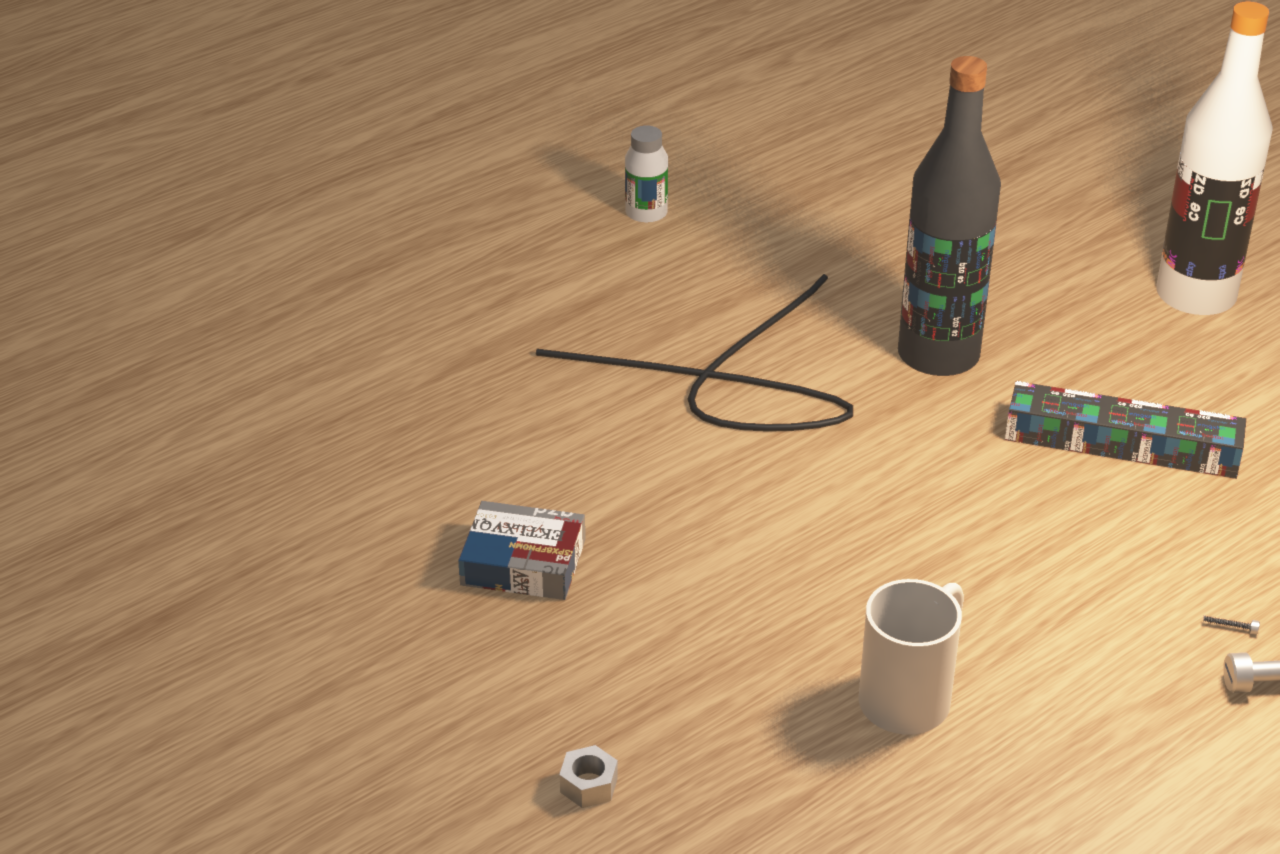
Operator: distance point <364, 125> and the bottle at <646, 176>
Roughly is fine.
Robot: 0.4 meters
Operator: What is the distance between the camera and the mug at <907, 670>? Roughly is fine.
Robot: 1.6 meters
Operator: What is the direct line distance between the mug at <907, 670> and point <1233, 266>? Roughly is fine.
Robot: 0.6 meters
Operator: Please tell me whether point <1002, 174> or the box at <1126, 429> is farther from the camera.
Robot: point <1002, 174>
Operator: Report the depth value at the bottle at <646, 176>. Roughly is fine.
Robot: 2.2 meters
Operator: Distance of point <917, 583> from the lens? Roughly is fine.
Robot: 1.7 meters
